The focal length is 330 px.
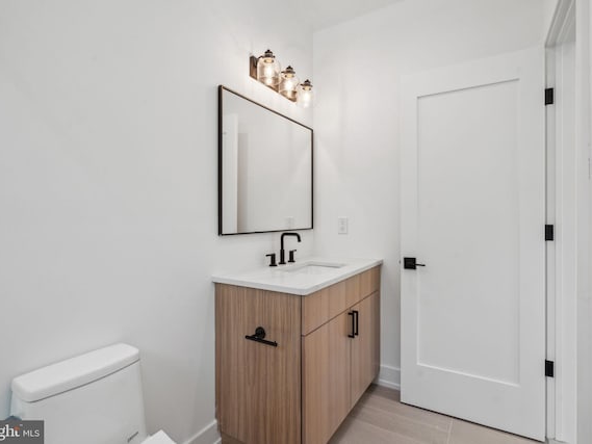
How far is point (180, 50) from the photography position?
5.07 feet

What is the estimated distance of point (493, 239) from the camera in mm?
1898

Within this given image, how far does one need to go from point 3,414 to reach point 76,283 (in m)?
0.41

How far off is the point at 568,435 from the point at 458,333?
71 centimetres

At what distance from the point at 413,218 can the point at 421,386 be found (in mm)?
1075

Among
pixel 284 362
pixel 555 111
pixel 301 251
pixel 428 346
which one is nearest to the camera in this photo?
pixel 284 362

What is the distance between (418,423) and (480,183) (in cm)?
147

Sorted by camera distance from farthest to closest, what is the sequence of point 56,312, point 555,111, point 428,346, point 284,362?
point 428,346
point 555,111
point 284,362
point 56,312

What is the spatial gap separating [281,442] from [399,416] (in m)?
0.88

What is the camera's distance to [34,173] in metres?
1.08

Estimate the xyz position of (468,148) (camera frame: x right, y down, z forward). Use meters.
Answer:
(1.05, -0.45, 1.96)

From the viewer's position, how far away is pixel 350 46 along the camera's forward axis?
8.17 feet

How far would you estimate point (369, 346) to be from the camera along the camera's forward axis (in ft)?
7.15

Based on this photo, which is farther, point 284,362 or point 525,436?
point 525,436

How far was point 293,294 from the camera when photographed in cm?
145

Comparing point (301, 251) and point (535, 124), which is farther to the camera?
point (301, 251)

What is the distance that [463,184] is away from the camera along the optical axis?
197 cm

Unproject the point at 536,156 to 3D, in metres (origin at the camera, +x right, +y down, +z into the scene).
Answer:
(1.33, -0.36, 1.78)

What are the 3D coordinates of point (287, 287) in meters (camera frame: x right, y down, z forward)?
(-0.04, 0.29, 1.44)

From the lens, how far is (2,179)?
3.31ft

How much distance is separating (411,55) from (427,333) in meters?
1.89

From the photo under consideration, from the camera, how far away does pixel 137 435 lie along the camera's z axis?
1157 mm

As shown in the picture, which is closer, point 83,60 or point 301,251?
point 83,60
